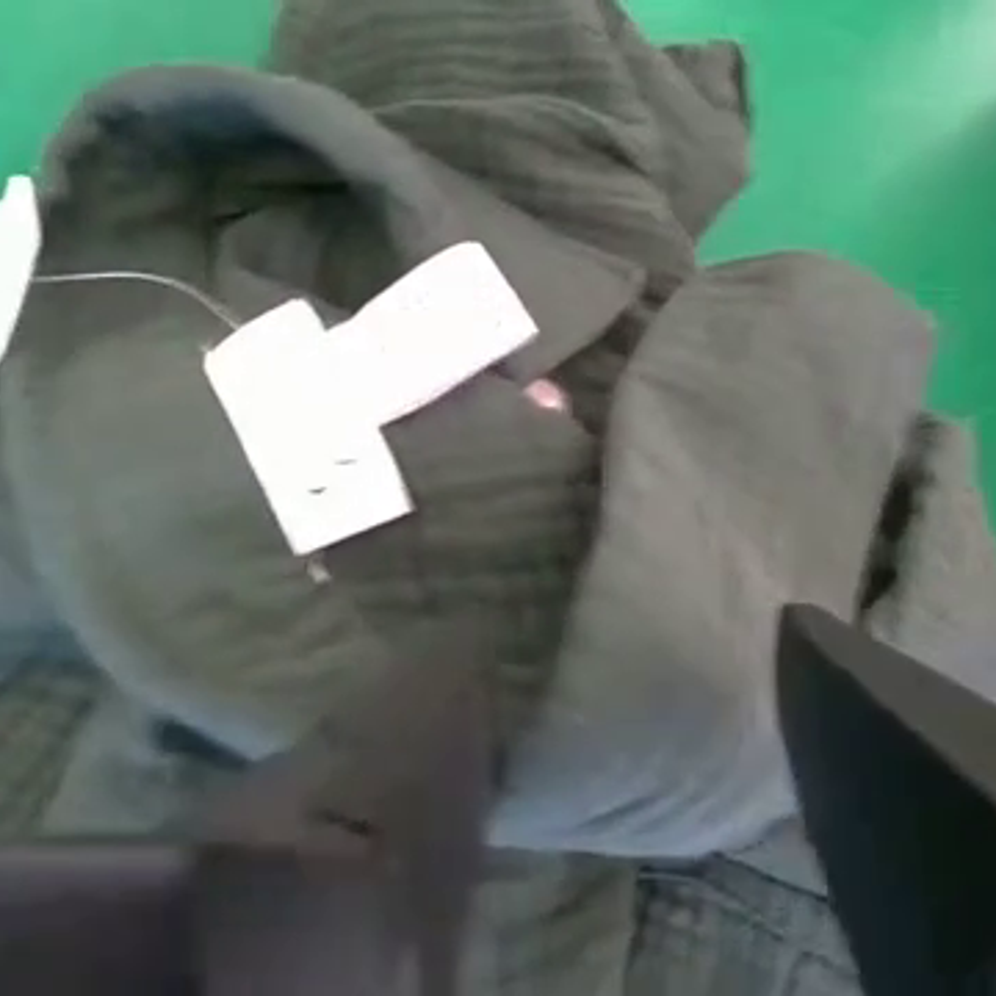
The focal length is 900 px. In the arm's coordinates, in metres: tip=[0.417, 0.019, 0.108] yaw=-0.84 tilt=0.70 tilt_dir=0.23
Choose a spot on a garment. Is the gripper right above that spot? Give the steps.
Garment: at (12, 632)
Going straight down, the gripper lands at: (422, 683)
Offset right in the picture ≈ -0.083 m
Offset up in the picture ≈ 0.007 m
Picture right, in the arm's axes = (cos(yaw), sin(yaw)) = (cos(-0.84), sin(-0.84)) = (0.667, -0.745)
Picture up, in the arm's axes = (-sin(yaw), cos(yaw)) = (0.745, 0.667)
Move = offset right × picture right + offset up × picture up = -0.083 × (0.667, -0.745) + 0.007 × (0.745, 0.667) = (-0.050, 0.067) m
Goal = tip + move = (0.417, 0.019) + (-0.050, 0.067) = (0.367, 0.086) m
Length of the move = √((-0.050)² + 0.067²) = 0.084 m
Lined up (within 0.02 m)? 0.084 ≥ 0.02, so no
